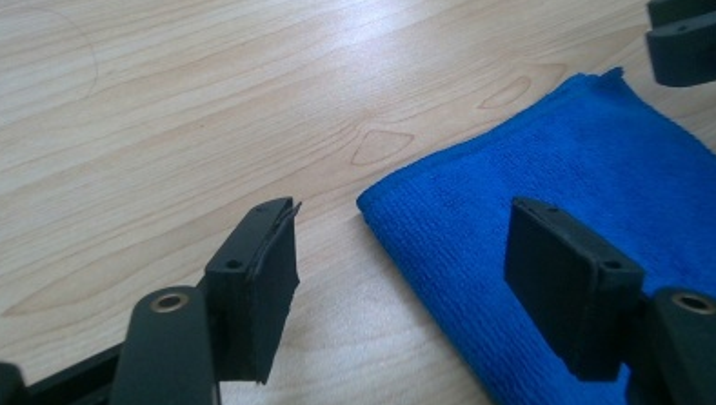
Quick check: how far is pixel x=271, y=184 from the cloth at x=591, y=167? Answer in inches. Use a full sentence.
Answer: In the real scene, pixel x=271, y=184 and the cloth at x=591, y=167 are separated by 5.1 inches, point to point.
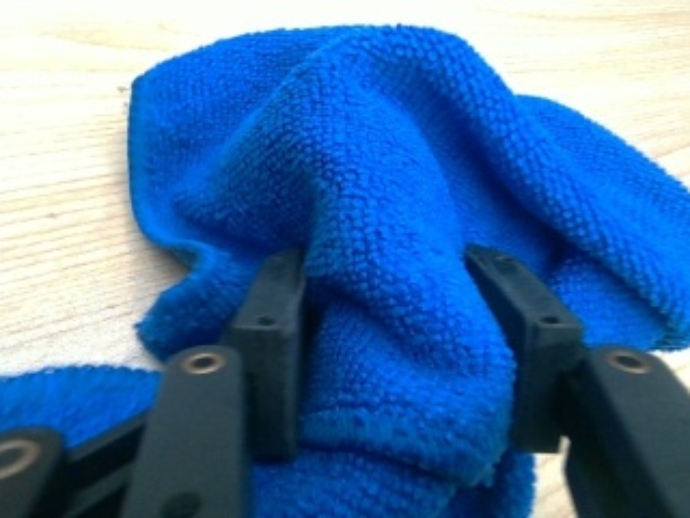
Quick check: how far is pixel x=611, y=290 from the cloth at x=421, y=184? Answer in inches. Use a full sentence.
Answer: In the real scene, pixel x=611, y=290 and the cloth at x=421, y=184 are separated by 1.7 inches, point to point.
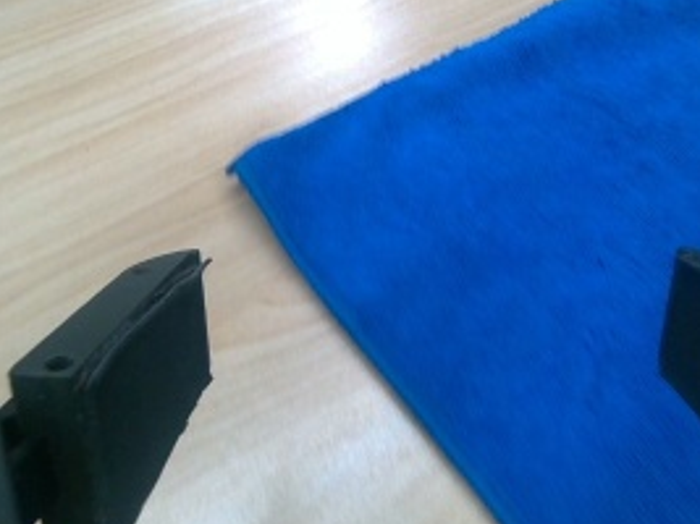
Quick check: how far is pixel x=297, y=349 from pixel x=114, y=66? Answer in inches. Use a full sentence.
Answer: In the real scene, pixel x=297, y=349 and pixel x=114, y=66 are separated by 6.3 inches, point to point.
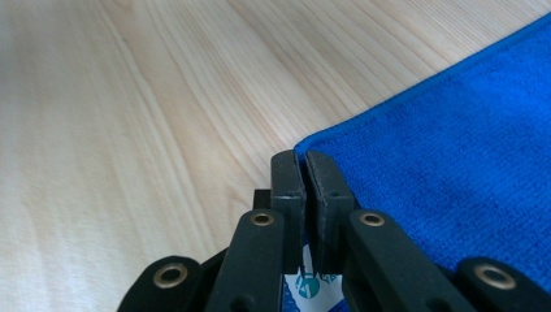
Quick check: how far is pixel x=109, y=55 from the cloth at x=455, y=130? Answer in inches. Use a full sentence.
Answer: In the real scene, pixel x=109, y=55 and the cloth at x=455, y=130 are separated by 7.3 inches, point to point.
